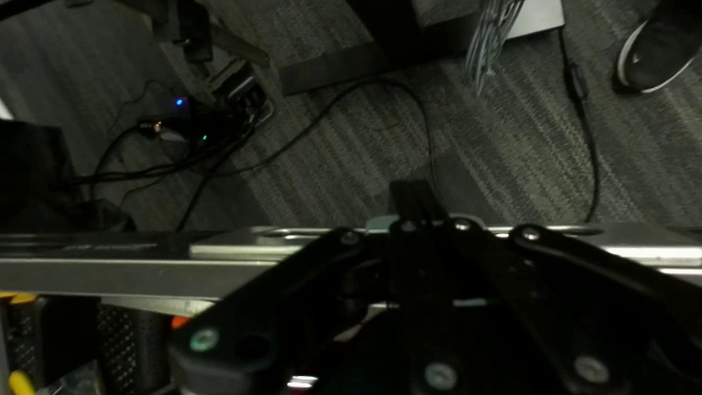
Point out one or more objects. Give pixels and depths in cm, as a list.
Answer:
- shoe (657, 52): 95.8 cm

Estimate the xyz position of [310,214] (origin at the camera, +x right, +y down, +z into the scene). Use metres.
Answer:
(-0.138, 0.048, 1.304)

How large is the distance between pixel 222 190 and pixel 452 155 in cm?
78.3

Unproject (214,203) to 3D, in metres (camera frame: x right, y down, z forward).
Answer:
(-0.488, 0.014, 1.411)

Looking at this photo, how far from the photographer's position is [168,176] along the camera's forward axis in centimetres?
145.4

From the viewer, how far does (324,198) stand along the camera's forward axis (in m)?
1.285

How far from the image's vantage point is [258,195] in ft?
4.457

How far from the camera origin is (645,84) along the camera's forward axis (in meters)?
0.972

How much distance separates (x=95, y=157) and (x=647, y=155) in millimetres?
1800

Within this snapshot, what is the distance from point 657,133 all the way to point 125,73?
5.502 ft

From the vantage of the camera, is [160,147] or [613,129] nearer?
[613,129]

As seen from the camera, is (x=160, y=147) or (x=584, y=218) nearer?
(x=584, y=218)

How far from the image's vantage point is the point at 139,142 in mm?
1467

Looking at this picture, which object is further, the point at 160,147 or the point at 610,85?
the point at 160,147

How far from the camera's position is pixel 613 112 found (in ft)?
3.338

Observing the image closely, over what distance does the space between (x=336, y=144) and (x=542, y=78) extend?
603 mm

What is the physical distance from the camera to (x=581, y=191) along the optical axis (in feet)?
3.480

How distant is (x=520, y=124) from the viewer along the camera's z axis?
108.9 cm
